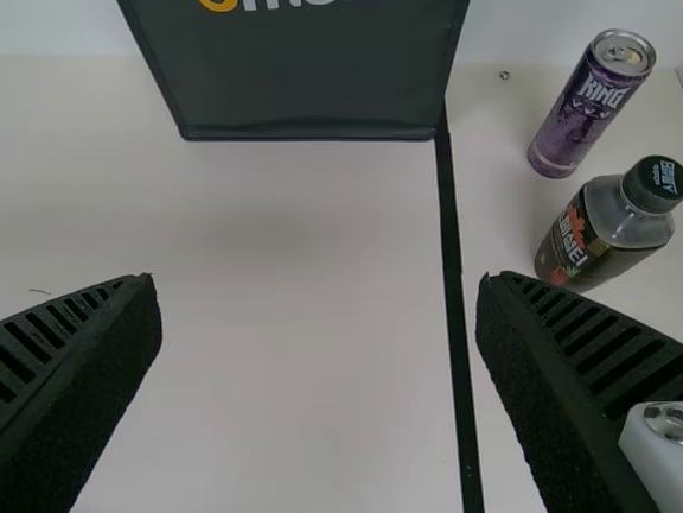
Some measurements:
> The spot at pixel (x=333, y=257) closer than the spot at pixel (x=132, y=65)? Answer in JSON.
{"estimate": true}
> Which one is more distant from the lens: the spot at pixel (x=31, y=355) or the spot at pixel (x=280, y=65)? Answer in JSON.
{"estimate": "spot at pixel (x=280, y=65)"}
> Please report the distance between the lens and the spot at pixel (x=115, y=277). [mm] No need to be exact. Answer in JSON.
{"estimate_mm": 466}
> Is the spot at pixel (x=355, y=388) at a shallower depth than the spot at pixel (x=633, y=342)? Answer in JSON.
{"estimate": false}
